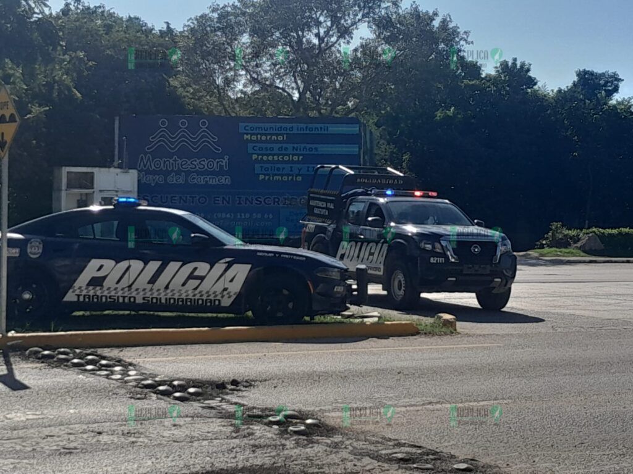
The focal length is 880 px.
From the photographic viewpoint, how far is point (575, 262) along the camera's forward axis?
3086 centimetres

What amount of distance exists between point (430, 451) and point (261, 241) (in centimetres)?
2102

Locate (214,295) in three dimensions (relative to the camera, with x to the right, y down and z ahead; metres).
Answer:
(-1.28, 0.74, 11.11)

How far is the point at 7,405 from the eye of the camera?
23.0 feet

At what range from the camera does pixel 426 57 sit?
1623 inches

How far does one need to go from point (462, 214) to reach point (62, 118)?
2604 cm

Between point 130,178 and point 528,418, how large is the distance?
19.7 meters

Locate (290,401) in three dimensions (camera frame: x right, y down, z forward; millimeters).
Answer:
(-220, 1380, 7387)

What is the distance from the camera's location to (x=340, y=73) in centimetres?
4119

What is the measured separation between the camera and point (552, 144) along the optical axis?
1818 inches

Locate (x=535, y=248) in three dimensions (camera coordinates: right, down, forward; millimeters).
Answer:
(10072, 527, 40656)

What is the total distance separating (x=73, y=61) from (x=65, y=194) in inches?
599

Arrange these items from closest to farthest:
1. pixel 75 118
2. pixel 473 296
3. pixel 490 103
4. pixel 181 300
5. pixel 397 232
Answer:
pixel 181 300
pixel 397 232
pixel 473 296
pixel 75 118
pixel 490 103

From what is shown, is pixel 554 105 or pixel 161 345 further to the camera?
pixel 554 105

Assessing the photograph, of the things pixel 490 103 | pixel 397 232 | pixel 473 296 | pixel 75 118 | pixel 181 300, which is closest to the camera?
pixel 181 300

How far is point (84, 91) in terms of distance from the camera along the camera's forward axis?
3981 centimetres

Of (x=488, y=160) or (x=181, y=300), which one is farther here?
(x=488, y=160)

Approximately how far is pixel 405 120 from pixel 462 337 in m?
33.2

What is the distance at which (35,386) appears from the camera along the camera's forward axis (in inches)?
305

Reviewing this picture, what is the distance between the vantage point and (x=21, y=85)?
26391 mm

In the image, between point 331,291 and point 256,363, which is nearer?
point 256,363

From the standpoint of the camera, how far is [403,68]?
40.9 meters

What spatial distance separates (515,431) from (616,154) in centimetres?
4234
